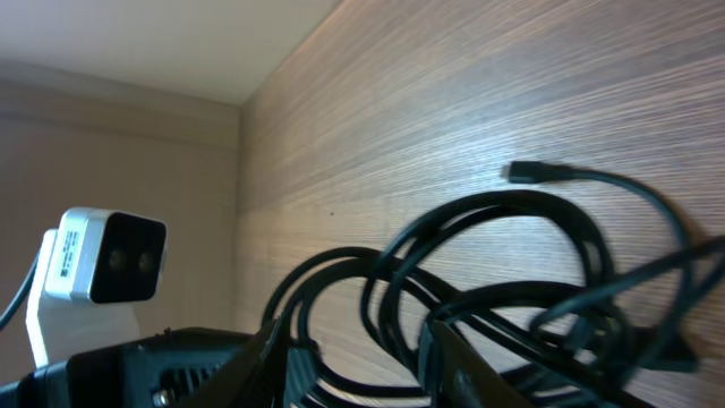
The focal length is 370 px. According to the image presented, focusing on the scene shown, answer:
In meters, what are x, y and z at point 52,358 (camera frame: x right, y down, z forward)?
(-0.122, 0.062, 0.145)

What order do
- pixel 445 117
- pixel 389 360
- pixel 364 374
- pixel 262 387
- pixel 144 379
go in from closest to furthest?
pixel 262 387, pixel 144 379, pixel 445 117, pixel 389 360, pixel 364 374

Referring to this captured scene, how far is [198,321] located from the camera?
0.85 metres

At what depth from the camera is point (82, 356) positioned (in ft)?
0.45

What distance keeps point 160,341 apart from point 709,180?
267mm

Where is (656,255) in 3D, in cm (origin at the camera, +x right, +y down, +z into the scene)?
(16.0, 2.8, 19.6)

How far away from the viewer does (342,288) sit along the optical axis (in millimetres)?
466

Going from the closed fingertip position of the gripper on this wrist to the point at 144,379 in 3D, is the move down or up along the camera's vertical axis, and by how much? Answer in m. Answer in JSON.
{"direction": "down", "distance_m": 0.035}

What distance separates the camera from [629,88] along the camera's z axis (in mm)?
210

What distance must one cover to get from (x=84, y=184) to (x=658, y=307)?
36.30 inches

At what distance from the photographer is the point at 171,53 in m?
0.67

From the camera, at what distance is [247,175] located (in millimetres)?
845

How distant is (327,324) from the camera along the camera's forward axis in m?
0.49

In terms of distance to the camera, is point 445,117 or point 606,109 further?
point 445,117

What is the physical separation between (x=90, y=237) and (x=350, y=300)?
0.33m

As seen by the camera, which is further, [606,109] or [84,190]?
[84,190]

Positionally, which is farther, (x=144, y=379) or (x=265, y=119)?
(x=265, y=119)

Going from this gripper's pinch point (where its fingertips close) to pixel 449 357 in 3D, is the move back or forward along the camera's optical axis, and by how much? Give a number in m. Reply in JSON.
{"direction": "back", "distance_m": 0.022}

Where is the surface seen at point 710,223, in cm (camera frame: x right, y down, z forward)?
(17.2, 1.0, 17.8)

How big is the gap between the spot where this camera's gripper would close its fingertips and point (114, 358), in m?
0.11

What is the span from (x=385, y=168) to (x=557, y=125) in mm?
190

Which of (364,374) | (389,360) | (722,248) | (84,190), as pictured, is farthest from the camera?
(84,190)

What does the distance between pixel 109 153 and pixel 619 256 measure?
898 mm

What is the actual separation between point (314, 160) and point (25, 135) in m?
0.61

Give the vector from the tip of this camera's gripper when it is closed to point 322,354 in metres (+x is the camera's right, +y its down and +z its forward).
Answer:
(-0.050, 0.172, 0.406)

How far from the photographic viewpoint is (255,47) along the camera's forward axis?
0.64 m

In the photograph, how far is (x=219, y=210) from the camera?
0.89 metres
